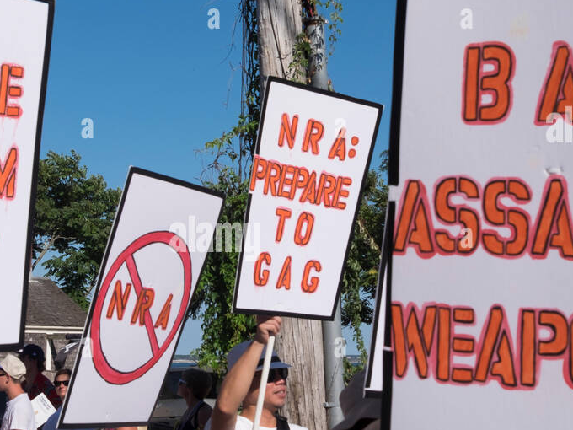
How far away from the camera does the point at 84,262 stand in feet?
197

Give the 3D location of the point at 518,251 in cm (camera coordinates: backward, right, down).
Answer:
(-215, 49, 8)

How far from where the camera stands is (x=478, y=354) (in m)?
2.16

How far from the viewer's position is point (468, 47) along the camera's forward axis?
7.33 ft

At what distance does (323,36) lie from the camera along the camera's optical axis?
7.20 m

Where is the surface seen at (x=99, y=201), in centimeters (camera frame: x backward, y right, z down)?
(-6251, -1198, -85)

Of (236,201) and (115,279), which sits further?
(236,201)

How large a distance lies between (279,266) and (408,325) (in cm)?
243

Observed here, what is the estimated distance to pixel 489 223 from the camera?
7.11 ft

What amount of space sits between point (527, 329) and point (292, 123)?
279 cm

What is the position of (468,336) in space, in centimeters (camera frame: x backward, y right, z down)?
(-216, 40, 27)

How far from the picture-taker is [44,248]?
202ft

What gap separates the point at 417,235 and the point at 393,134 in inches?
9.2

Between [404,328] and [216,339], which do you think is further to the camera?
[216,339]

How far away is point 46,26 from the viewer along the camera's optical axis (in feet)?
9.53

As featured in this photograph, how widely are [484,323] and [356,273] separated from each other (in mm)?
6586

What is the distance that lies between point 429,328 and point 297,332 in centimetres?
512

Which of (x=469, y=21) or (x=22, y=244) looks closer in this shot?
(x=469, y=21)

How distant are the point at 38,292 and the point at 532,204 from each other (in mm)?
49225

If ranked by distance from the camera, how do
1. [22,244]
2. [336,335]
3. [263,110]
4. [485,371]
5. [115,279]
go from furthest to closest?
[336,335]
[263,110]
[115,279]
[22,244]
[485,371]

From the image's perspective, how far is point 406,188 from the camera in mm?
2231

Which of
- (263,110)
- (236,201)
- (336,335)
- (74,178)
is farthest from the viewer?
(74,178)

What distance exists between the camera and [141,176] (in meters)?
3.81
